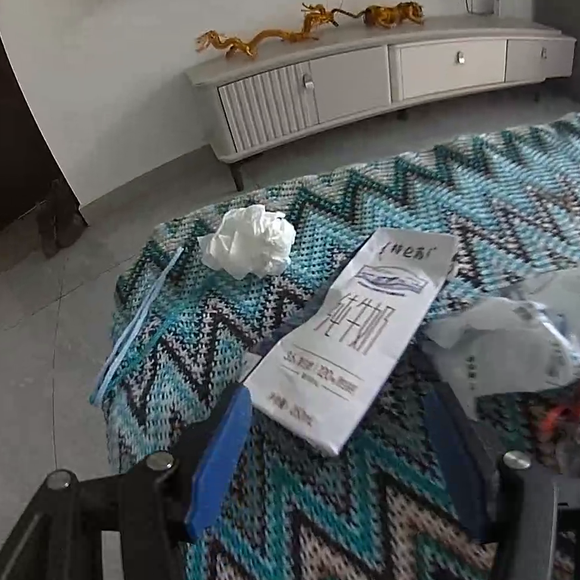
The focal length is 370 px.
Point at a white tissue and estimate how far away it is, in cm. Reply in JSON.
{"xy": [252, 240], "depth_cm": 21.5}
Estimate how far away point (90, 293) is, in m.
0.95
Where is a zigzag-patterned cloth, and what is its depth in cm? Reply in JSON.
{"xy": [345, 560], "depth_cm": 12.4}
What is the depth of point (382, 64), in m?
1.05
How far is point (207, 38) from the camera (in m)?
0.87
